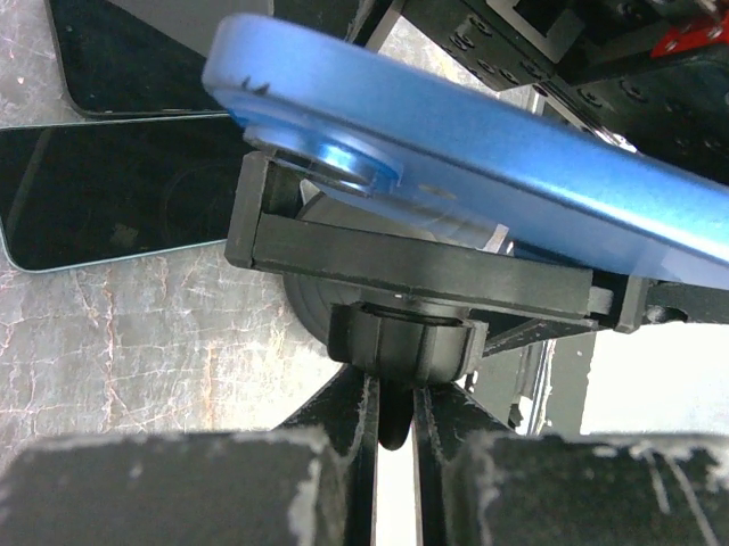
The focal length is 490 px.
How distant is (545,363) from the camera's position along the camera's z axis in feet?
1.24

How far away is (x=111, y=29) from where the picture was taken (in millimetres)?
263

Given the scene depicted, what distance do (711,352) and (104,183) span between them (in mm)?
544

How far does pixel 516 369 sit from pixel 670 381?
7.52 inches

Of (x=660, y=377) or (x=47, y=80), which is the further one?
(x=660, y=377)

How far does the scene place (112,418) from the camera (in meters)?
0.26

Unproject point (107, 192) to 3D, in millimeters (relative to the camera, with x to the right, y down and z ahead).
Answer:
(-129, -40, 260)

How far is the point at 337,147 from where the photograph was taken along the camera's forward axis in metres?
0.06

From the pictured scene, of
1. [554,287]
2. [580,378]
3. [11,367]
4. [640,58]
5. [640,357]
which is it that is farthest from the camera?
[640,357]

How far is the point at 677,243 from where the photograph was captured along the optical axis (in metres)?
0.06

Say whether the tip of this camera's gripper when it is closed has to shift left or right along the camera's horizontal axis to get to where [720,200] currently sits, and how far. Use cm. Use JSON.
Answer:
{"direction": "right", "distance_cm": 3.3}

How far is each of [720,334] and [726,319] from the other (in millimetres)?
486

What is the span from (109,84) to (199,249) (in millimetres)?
94

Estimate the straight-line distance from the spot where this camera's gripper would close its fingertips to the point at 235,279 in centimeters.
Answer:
16.3

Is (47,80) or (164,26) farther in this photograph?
(164,26)

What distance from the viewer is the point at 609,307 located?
4.02 inches

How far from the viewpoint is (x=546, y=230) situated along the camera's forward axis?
7.4cm

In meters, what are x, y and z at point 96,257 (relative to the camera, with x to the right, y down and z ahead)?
(-0.133, -0.008, 0.257)

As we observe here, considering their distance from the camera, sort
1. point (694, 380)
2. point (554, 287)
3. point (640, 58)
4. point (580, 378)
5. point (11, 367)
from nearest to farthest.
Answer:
point (640, 58) → point (554, 287) → point (11, 367) → point (580, 378) → point (694, 380)

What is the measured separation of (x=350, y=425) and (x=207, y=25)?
279mm

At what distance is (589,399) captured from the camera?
15.57 inches

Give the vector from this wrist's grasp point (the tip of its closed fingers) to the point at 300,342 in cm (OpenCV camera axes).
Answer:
(-5.0, 2.3, 15.2)

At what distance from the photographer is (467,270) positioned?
0.09 metres

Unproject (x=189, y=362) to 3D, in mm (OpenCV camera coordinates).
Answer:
(-94, 49, 276)

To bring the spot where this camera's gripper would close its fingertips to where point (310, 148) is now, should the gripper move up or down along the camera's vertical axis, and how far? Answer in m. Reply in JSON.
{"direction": "up", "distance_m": 0.035}

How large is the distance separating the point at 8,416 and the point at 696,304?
283 millimetres

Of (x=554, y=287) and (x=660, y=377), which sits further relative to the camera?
(x=660, y=377)
